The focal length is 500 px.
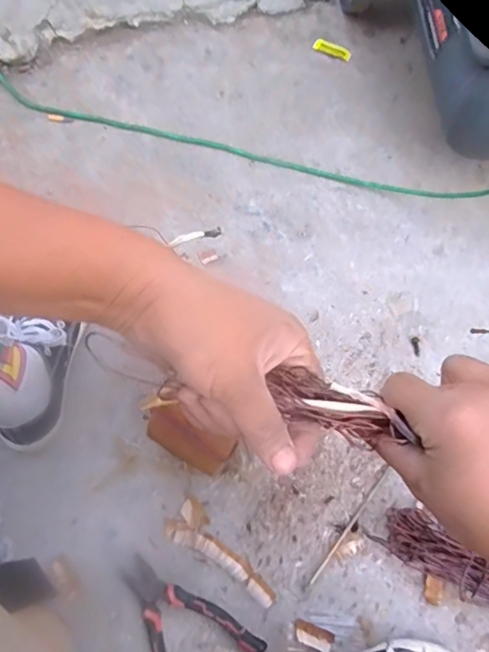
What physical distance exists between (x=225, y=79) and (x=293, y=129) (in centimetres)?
14.5

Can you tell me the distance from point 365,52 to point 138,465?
793mm

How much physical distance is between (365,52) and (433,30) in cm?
20.4

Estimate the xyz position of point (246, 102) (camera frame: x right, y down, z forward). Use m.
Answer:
(0.003, -0.376, 0.843)

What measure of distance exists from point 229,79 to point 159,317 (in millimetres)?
734

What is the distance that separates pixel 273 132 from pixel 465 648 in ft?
2.572

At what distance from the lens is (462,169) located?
0.823m

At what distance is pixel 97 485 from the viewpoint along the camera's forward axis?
0.641 m

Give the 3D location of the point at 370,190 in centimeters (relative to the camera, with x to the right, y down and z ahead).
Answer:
(20.2, -21.8, 80.4)

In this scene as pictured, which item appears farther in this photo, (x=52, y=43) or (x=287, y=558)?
(x=52, y=43)

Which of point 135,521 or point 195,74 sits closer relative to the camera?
point 135,521

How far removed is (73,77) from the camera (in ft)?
2.708

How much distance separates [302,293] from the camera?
750 millimetres

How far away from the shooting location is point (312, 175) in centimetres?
80.6

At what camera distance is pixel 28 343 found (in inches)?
23.25

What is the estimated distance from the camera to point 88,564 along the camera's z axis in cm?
61.4

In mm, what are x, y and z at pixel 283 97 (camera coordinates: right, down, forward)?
(67, -388, 851)

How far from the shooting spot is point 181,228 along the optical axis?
2.525ft

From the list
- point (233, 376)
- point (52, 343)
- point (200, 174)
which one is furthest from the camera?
point (200, 174)

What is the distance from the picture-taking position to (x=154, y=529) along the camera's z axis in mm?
631

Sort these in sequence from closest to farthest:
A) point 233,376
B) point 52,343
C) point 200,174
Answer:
point 233,376
point 52,343
point 200,174

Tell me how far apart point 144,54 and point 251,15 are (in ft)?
0.663

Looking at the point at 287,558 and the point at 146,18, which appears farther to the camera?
the point at 146,18
